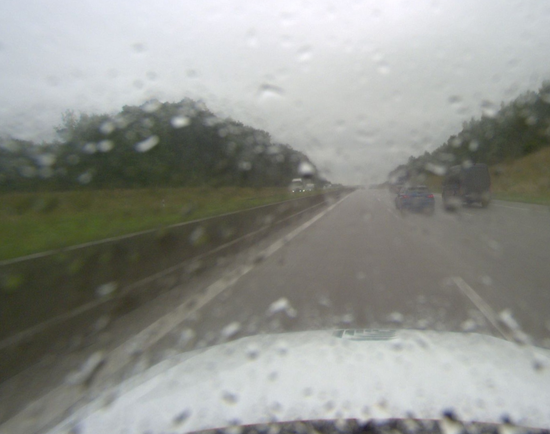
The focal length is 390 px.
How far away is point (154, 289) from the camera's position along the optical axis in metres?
6.03

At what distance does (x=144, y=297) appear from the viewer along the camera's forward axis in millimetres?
5749

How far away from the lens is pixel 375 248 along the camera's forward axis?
29.7 feet

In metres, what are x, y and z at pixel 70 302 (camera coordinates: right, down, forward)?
(-2.00, 0.84, 4.66)

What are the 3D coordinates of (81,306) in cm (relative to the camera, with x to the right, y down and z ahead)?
(-192, 89, 473)

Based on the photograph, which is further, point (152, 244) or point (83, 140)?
point (83, 140)

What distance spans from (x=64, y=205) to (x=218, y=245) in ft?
117

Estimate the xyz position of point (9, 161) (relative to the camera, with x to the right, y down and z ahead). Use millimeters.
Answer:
(-28026, -6386, 49798)

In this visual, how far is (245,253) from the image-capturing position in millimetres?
9219

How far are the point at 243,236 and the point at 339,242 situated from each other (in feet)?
7.92

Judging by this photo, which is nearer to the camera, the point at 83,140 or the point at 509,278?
the point at 509,278

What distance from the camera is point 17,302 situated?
4.05 metres

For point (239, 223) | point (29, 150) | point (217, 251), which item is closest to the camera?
point (217, 251)

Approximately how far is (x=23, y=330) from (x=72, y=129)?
6818 cm

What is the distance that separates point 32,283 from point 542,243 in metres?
9.54

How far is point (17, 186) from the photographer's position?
161 ft

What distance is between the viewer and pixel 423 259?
294 inches

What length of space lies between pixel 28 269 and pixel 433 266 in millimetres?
5725

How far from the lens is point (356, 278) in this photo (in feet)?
20.8

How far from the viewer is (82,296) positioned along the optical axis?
4748 millimetres

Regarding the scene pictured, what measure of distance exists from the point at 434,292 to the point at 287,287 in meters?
2.15

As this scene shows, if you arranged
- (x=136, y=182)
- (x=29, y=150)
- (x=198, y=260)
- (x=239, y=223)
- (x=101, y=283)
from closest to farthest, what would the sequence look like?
(x=101, y=283)
(x=198, y=260)
(x=239, y=223)
(x=29, y=150)
(x=136, y=182)

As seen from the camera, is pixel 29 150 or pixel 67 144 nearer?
pixel 29 150
